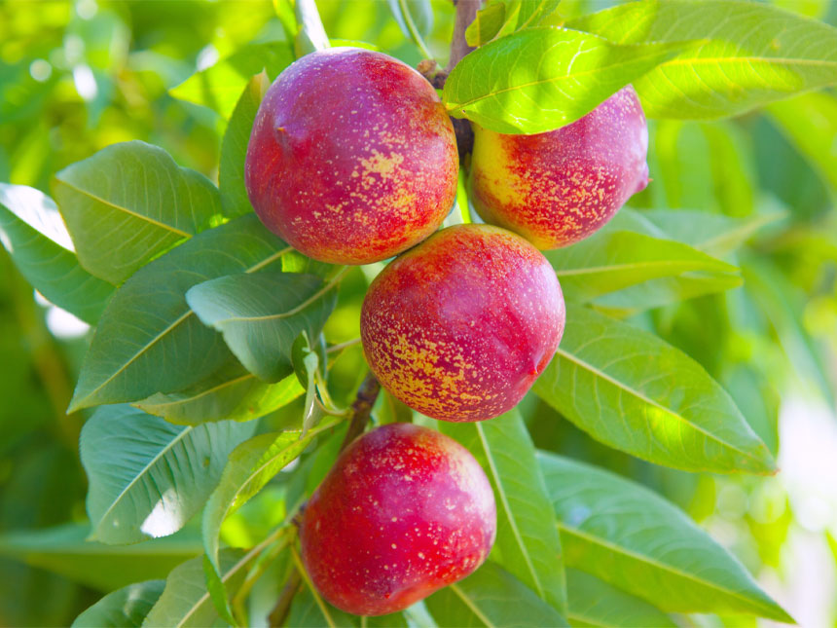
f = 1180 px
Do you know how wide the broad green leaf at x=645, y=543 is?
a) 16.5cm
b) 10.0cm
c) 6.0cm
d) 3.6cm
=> d
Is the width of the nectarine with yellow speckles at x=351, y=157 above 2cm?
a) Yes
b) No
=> a
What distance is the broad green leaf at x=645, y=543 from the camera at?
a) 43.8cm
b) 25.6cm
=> a
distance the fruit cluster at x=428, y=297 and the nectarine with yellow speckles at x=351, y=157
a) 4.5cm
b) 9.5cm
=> a
